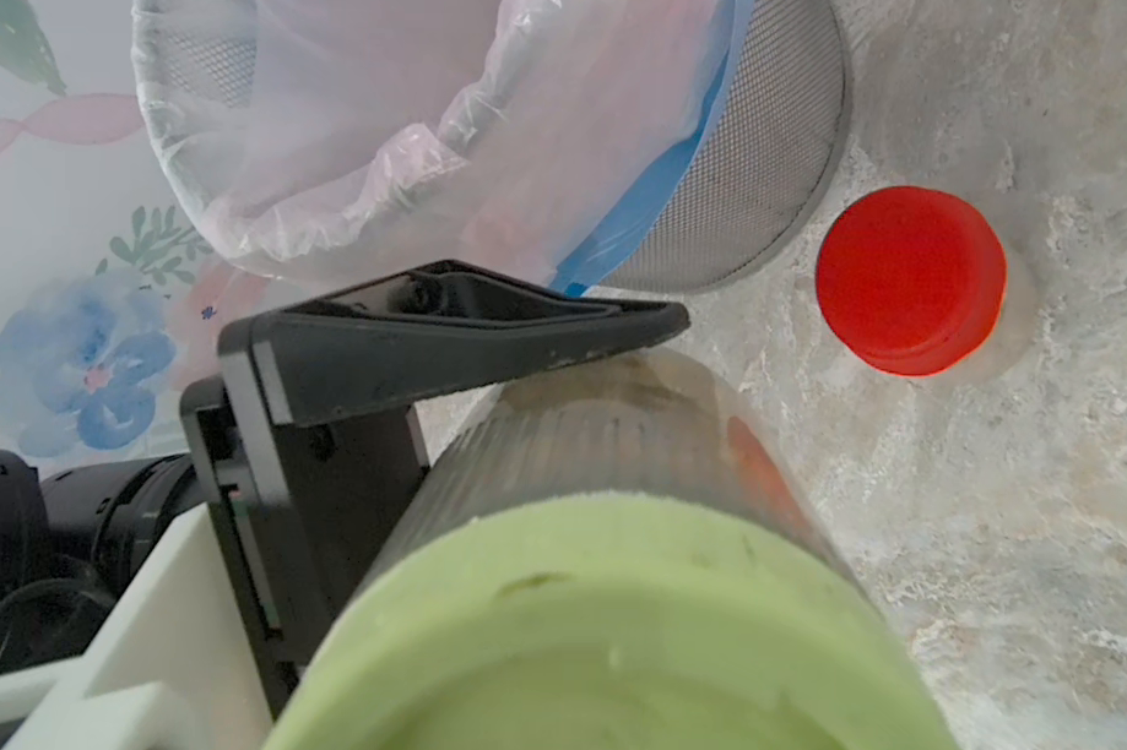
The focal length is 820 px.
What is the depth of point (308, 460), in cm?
16.9
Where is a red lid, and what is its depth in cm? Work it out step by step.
Location: (913, 257)
Edge pixels: (859, 201), (963, 357)
Size in the image = √((963 − 859)² + (357 − 201)²) = 187 px
Physical size ≈ 7.1 cm
Distance from the camera = focal length × physical size / size in the image = 820 × 7.1 / 187 = 31.1 cm
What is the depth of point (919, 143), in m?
0.455
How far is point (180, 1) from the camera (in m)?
0.373
